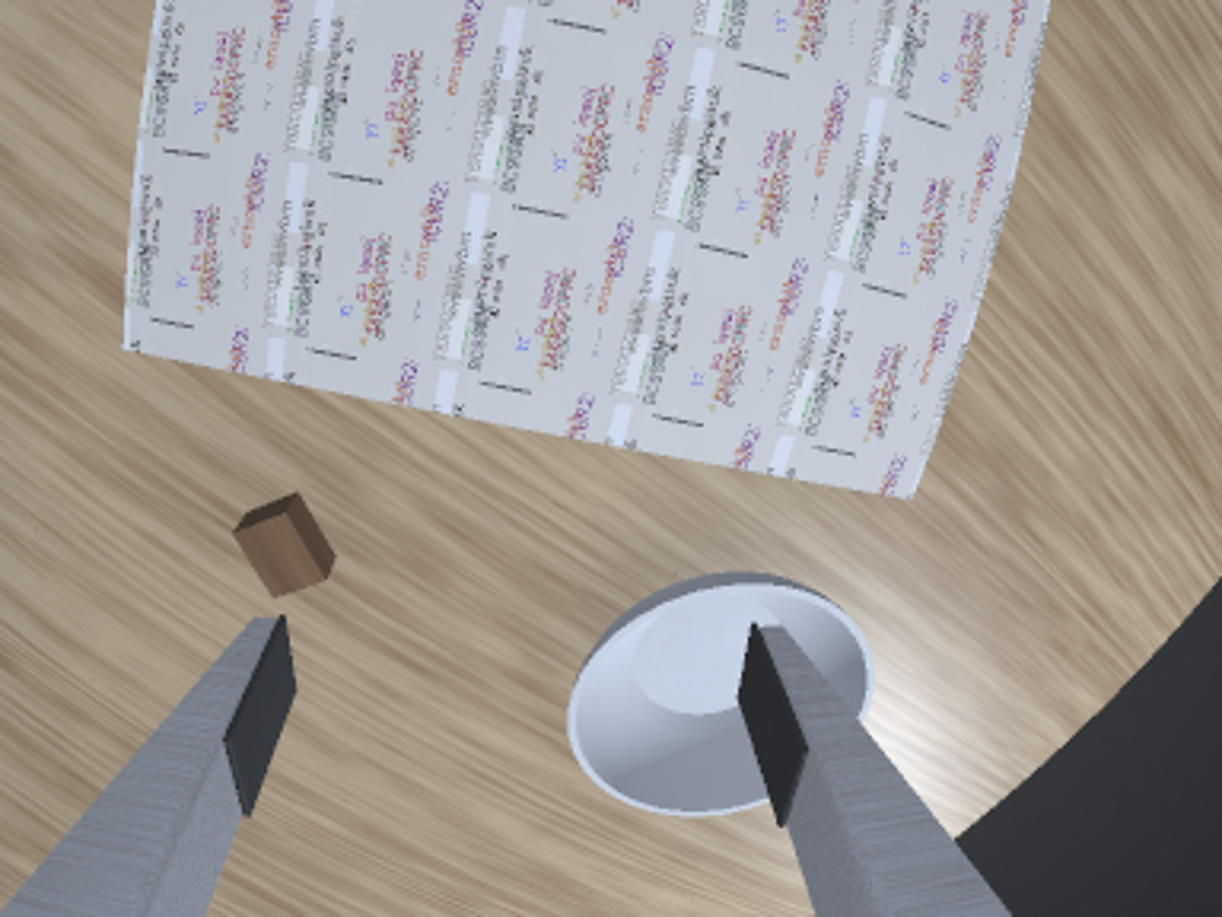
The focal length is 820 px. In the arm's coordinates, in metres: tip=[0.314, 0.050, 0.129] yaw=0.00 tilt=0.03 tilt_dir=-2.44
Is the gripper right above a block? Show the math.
Block: at (284, 546)
Going straight down, the gripper lands at: (531, 381)
Error right in the image ≈ -0.085 m
Error up in the image ≈ -0.058 m
Image right, in the arm's axes = (cos(yaw), sin(yaw)) = (cos(0.00), sin(0.00)) = (1.000, 0.000)
Image up, in the arm's axes = (-sin(yaw), cos(yaw)) = (0.000, 1.000)
Move = error right × image right + error up × image up = -0.085 × (1.000, 0.000) + (-0.058) × (0.000, 1.000) = (-0.085, -0.058) m
Goal = tip + move = (0.314, 0.050) + (-0.085, -0.058) = (0.229, -0.008) m
Length of the move = √((-0.085)² + (-0.058)²) = 0.103 m
Lined up (within 0.02 m)? 0.103 ≥ 0.02, so no
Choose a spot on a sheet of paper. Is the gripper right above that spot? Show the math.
Sheet of paper: at (577, 122)
Going straight down, the gripper lands at: (531, 381)
Error right in the image ≈ 0.013 m
Error up in the image ≈ 0.084 m
Image right, in the arm's axes = (cos(yaw), sin(yaw)) = (cos(0.00), sin(0.00)) = (1.000, 0.000)
Image up, in the arm's axes = (-sin(yaw), cos(yaw)) = (0.000, 1.000)
Move = error right × image right + error up × image up = 0.013 × (1.000, 0.000) + 0.084 × (0.000, 1.000) = (0.013, 0.084) m
Goal = tip + move = (0.314, 0.050) + (0.013, 0.084) = (0.327, 0.134) m
Length of the move = √(0.013² + 0.084²) = 0.085 m
Lined up (within 0.02 m)? 0.085 ≥ 0.02, so no
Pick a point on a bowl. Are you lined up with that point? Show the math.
Bowl: at (685, 689)
Going straight down, the gripper lands at: (531, 381)
Error right in the image ≈ 0.065 m
Error up in the image ≈ -0.128 m
Image right, in the arm's axes = (cos(yaw), sin(yaw)) = (cos(0.00), sin(0.00)) = (1.000, 0.000)
Image up, in the arm's axes = (-sin(yaw), cos(yaw)) = (0.000, 1.000)
Move = error right × image right + error up × image up = 0.065 × (1.000, 0.000) + (-0.128) × (0.000, 1.000) = (0.065, -0.128) m
Goal = tip + move = (0.314, 0.050) + (0.065, -0.128) = (0.379, -0.078) m
Length of the move = √(0.065² + (-0.128)²) = 0.144 m
Lined up (within 0.02 m)? 0.144 ≥ 0.02, so no
